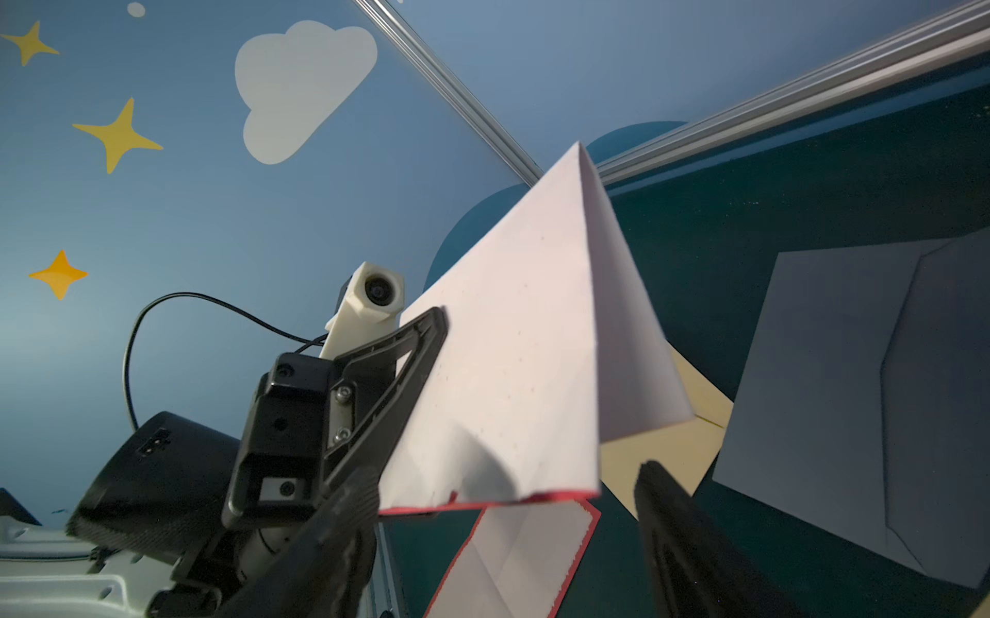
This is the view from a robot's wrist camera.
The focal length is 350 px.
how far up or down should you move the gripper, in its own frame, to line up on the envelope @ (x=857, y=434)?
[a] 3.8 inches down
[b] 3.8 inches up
a
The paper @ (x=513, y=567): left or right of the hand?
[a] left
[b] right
b
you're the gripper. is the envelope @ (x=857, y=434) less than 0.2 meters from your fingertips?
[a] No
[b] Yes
a
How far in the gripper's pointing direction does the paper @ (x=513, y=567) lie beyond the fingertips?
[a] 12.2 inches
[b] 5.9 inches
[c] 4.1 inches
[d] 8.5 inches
b
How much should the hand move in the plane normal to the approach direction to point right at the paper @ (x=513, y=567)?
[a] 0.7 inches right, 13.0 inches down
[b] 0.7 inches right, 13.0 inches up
a
